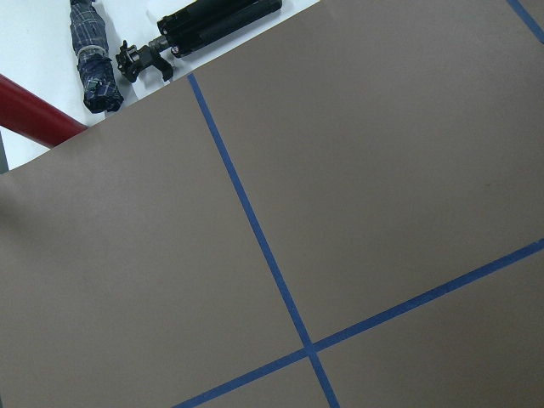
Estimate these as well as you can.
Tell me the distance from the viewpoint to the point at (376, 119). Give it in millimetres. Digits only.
482
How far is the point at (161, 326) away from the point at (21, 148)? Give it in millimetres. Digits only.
438
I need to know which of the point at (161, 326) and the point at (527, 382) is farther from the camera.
point at (161, 326)
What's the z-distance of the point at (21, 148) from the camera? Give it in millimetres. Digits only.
686
